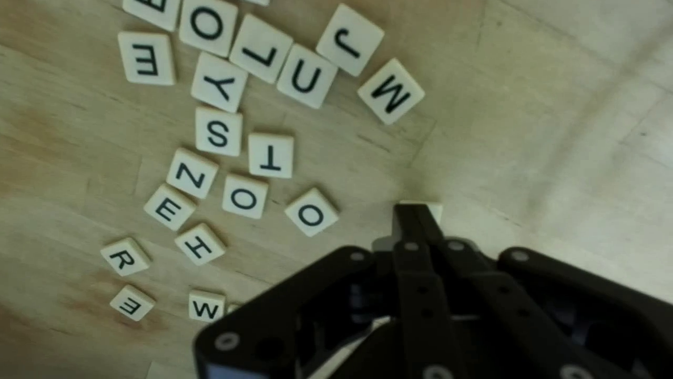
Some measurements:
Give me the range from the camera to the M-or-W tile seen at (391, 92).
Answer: 14.5cm
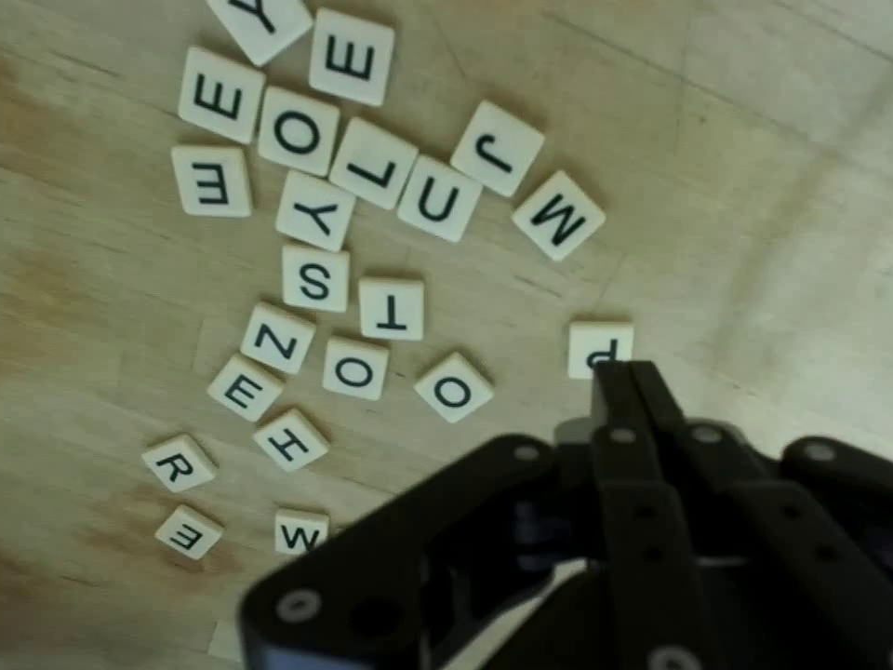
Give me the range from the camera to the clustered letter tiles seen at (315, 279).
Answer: 19.6cm
